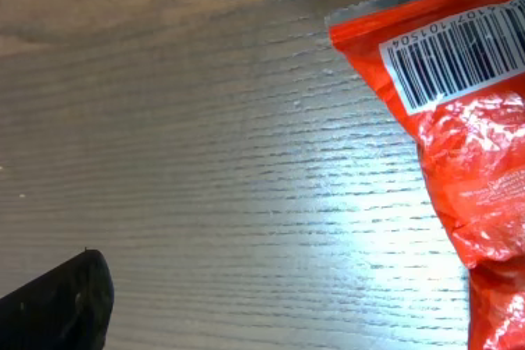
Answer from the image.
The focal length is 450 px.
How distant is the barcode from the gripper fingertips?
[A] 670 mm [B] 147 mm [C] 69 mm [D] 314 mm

C

